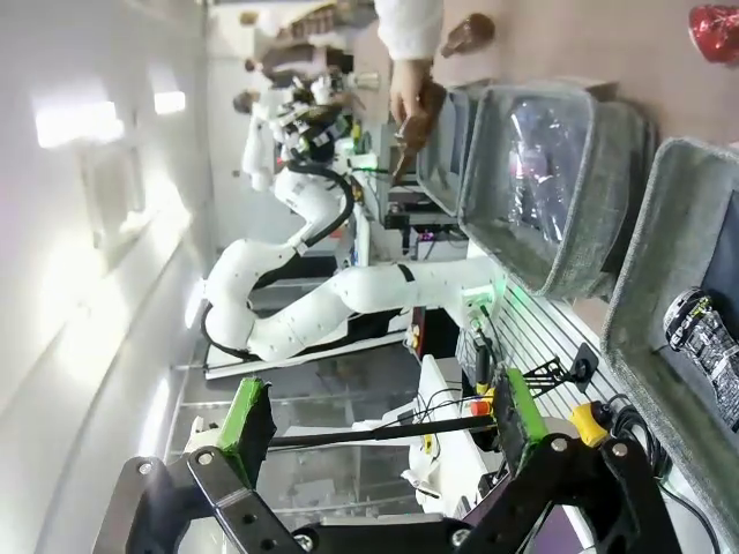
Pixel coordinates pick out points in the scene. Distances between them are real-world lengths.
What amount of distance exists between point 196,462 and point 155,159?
4.120 metres

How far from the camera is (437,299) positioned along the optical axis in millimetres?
1014

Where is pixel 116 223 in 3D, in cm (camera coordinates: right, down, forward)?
(-197.0, -48.0, 282.3)

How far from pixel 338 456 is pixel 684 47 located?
335.3cm

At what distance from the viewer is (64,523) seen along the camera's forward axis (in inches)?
66.98

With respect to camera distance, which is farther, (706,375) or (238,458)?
(706,375)

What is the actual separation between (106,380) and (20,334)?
874 millimetres

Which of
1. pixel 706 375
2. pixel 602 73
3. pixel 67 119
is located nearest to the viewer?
pixel 706 375

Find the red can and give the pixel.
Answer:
(716, 29)

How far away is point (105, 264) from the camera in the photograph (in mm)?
2646

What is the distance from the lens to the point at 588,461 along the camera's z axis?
89mm

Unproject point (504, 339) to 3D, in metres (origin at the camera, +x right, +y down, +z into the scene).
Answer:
(0.333, 0.136, 1.008)

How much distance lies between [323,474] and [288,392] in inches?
37.91

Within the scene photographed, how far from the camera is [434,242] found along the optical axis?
2.429m

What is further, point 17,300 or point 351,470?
point 351,470

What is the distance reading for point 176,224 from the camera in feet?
12.701

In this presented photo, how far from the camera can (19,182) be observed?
174.3 cm

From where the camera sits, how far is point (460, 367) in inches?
48.42
